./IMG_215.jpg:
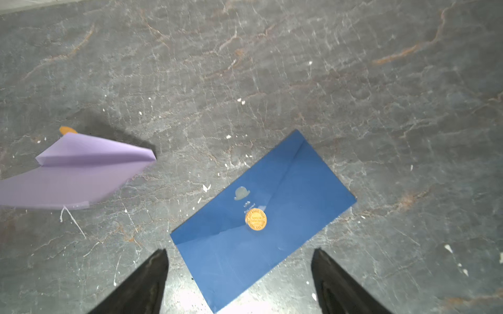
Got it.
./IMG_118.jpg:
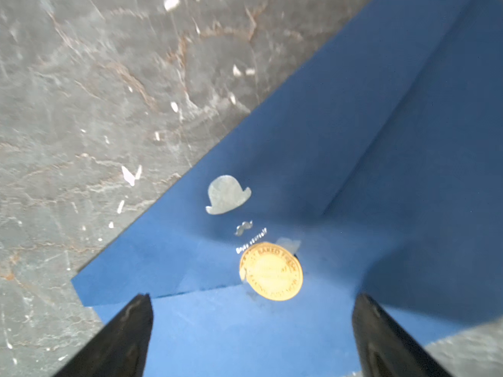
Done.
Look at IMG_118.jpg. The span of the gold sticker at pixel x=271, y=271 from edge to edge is 1.1 inches.
